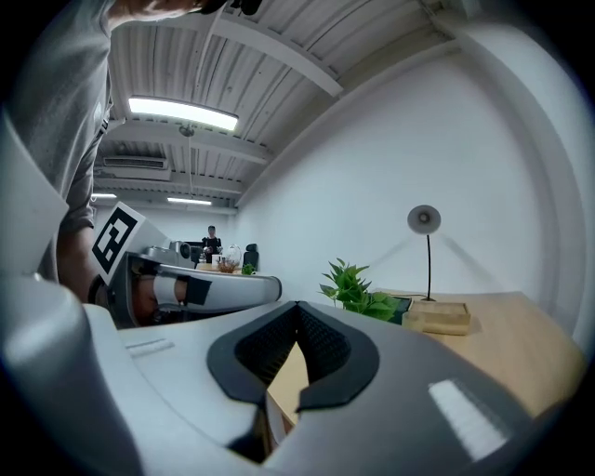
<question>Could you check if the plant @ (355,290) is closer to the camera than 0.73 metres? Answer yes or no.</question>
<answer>yes</answer>
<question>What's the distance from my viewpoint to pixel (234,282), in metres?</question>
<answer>Roughly 0.105 metres.</answer>
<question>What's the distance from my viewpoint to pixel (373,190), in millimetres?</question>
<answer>About 1015 millimetres.</answer>
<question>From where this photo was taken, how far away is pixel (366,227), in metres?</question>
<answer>It's about 1.064 metres away.</answer>
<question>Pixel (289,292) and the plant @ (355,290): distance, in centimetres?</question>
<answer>I'd say 173.1 centimetres.</answer>
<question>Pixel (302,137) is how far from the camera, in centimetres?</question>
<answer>It's roughly 167.0 centimetres from the lens.</answer>
